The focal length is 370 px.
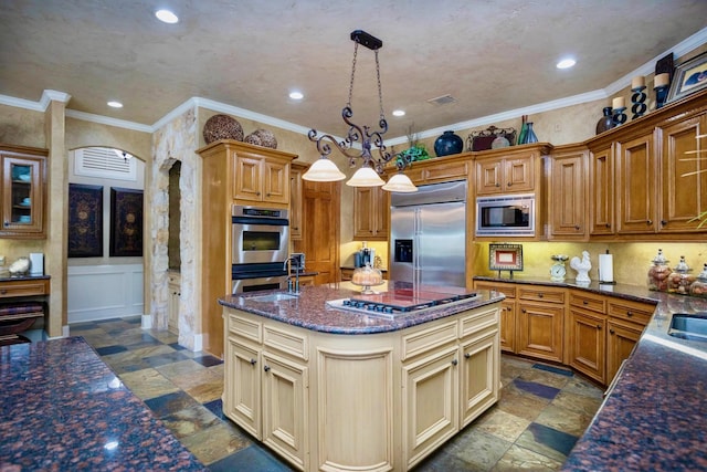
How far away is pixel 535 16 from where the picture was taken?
8.93ft

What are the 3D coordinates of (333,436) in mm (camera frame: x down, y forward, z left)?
(1047, 1956, 107)

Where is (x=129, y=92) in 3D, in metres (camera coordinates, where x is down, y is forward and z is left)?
(-1.60, 4.17, 2.50)

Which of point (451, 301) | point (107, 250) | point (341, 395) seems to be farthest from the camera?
point (107, 250)

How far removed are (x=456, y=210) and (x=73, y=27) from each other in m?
4.12

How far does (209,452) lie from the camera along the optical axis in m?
2.35

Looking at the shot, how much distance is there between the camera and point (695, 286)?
115 inches

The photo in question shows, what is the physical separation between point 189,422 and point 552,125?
4793 millimetres

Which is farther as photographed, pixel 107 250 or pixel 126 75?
pixel 107 250

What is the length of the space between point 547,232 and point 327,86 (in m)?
2.96

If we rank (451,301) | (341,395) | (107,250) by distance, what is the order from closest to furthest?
(341,395)
(451,301)
(107,250)

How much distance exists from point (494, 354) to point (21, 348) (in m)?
2.79

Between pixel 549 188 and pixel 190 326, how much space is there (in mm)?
4513

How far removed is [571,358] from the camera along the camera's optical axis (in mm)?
3791

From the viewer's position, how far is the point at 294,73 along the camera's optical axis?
3.70 meters

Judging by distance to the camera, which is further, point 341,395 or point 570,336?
point 570,336

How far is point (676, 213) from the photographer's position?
2.87 m

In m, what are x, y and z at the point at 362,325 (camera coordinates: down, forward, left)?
(0.46, 1.94, -0.05)

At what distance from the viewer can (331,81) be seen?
3.88 meters

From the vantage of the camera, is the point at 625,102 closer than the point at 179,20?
No

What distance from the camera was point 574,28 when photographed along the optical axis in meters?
2.87

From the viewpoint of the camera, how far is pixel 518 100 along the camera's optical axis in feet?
14.3

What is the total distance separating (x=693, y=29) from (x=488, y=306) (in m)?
2.69
